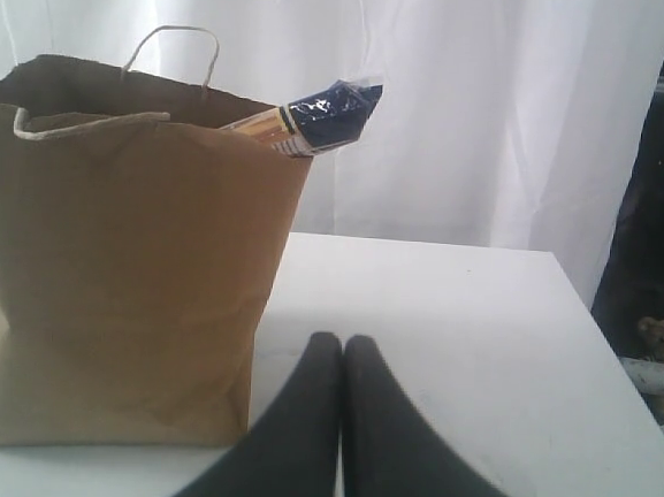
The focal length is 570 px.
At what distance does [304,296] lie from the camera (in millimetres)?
637

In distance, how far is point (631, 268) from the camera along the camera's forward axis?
199.5 centimetres

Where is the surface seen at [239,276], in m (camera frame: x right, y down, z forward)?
(-0.064, 0.019, 0.396)

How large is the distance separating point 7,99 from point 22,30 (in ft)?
1.478

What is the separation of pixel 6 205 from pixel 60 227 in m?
0.030

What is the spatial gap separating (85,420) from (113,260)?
0.140m

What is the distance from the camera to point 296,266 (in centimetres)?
69.6

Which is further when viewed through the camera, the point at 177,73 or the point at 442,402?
the point at 177,73

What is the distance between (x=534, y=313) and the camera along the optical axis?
2.079 ft

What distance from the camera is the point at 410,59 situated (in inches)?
29.12

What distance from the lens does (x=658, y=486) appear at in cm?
43.3

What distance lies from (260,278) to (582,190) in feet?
1.861

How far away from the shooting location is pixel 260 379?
0.515m

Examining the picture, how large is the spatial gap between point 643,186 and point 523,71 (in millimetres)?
1933

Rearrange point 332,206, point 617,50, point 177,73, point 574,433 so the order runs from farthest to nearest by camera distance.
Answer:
point 332,206, point 177,73, point 617,50, point 574,433

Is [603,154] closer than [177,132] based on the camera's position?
No

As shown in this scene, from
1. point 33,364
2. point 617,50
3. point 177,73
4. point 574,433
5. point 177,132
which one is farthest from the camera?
point 177,73

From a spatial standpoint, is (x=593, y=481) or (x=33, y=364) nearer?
(x=33, y=364)

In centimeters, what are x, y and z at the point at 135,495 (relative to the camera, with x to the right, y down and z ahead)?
(-13.5, 17.0, 40.4)

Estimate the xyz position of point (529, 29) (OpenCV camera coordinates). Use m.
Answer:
(0.253, -0.281, 0.715)

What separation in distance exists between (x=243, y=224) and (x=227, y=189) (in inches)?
1.18

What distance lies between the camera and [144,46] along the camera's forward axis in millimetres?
759

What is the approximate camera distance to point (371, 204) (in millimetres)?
841
